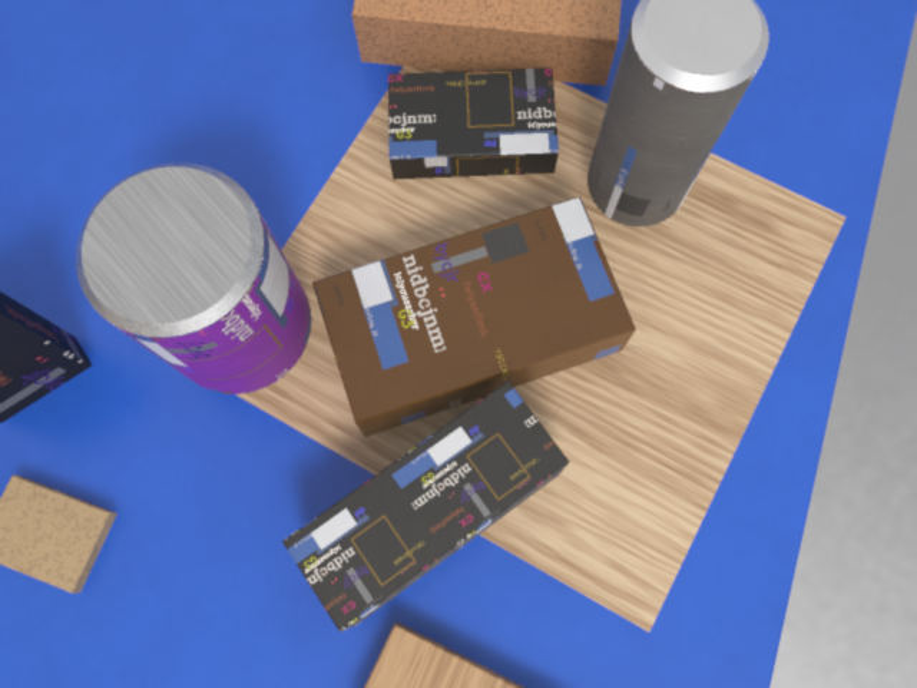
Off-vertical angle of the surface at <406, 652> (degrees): 90
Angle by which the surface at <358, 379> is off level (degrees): 0
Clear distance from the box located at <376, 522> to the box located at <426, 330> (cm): 0.6
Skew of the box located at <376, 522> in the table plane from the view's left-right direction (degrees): 36
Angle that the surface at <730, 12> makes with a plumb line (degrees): 90
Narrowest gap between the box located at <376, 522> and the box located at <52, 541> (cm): 9.4
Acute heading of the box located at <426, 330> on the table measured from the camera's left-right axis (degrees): 19
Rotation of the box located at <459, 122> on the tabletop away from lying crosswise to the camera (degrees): 2
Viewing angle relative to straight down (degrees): 16
